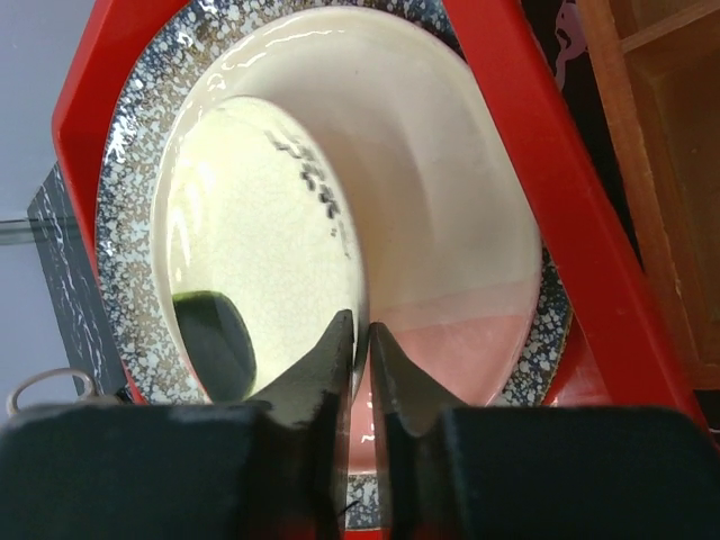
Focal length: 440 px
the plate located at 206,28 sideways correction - Left 7.9 cm.
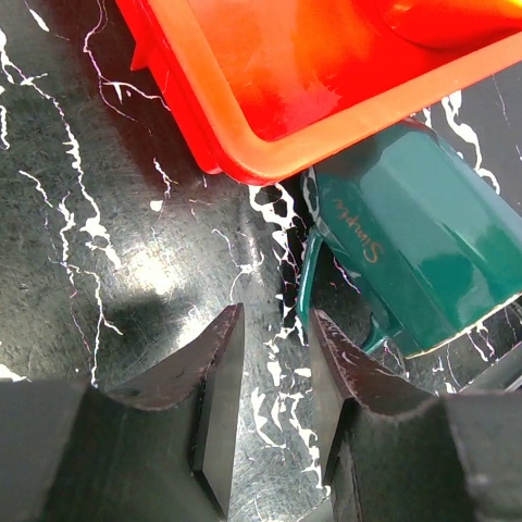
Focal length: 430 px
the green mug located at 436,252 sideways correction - Right 6.9 cm.
